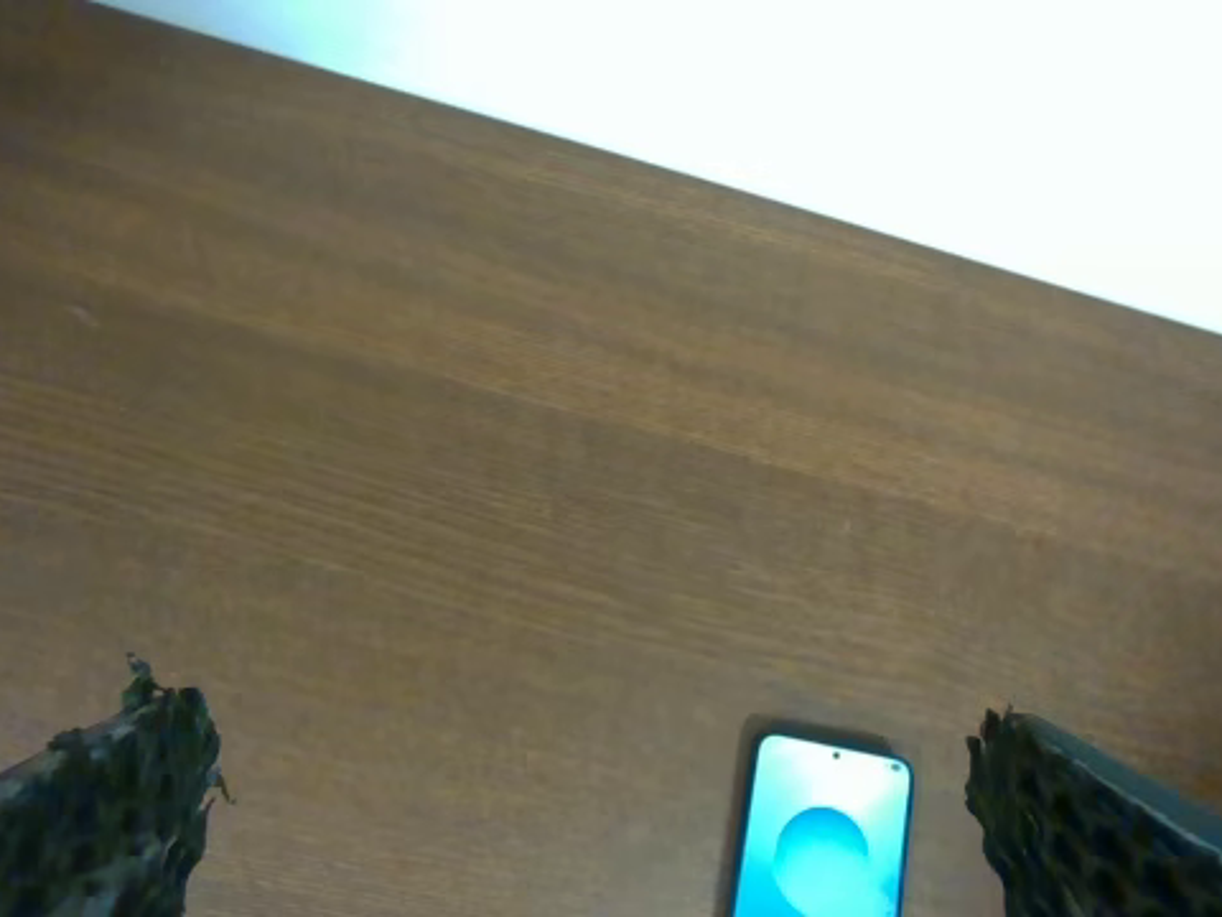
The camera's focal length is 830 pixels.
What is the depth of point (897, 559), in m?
0.416
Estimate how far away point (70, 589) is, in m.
0.354
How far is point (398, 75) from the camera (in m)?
0.429
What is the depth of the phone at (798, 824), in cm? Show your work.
True span: about 7.8 cm
Edges: (738, 818), (908, 836)
Apparent span = sqrt((908 - 738)^2 + (836 - 818)^2) = 171 px
Depth = focal length * true span / apparent span = 830 * 7.8 / 171 = 37.9 cm
